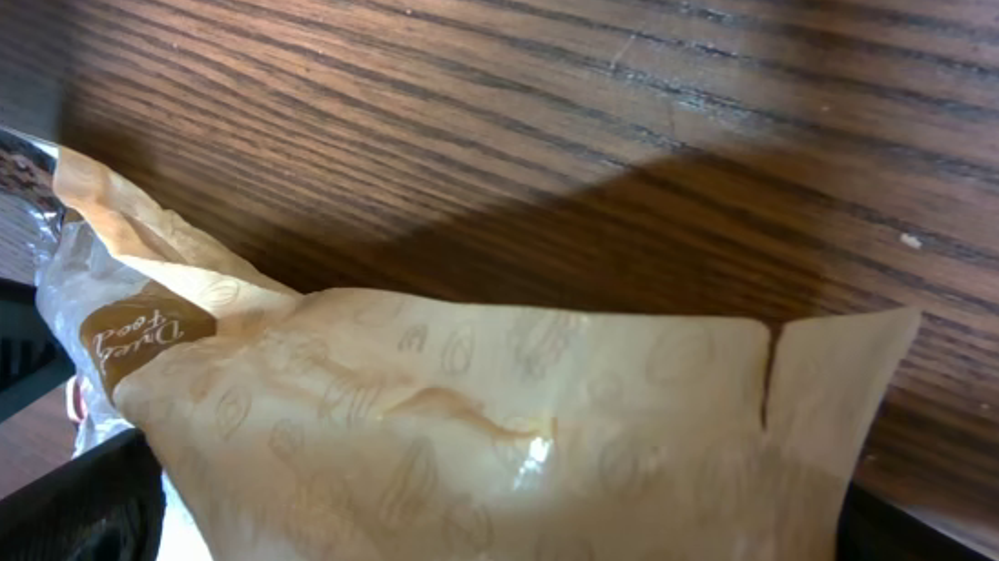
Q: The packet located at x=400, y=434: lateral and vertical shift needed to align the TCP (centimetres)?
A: 0.9 cm to the left, 0.9 cm up
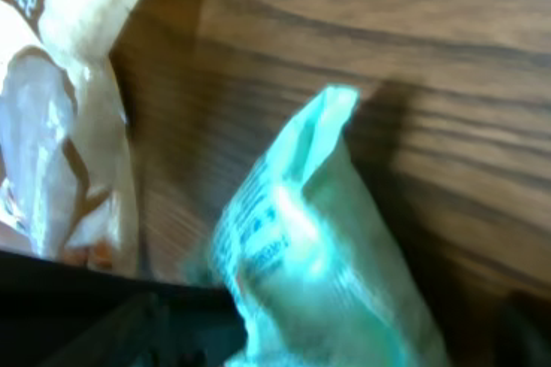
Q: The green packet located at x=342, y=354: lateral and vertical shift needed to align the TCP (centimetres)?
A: 0.1 cm to the left, 0.9 cm down
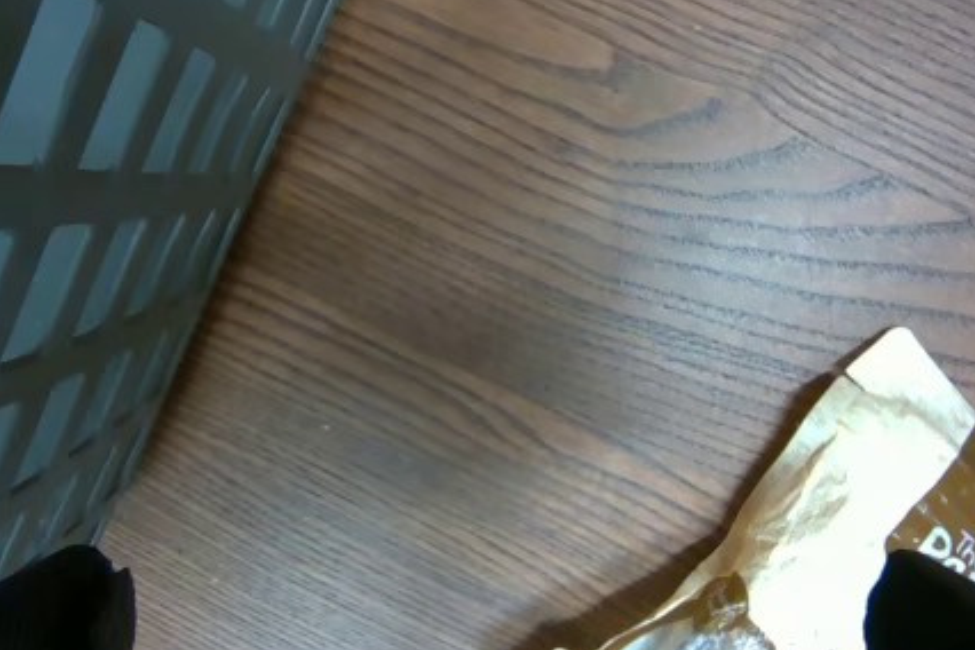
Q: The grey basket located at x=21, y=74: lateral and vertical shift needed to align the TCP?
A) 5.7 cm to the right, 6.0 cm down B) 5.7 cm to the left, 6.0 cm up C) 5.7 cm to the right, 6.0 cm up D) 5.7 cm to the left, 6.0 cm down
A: B
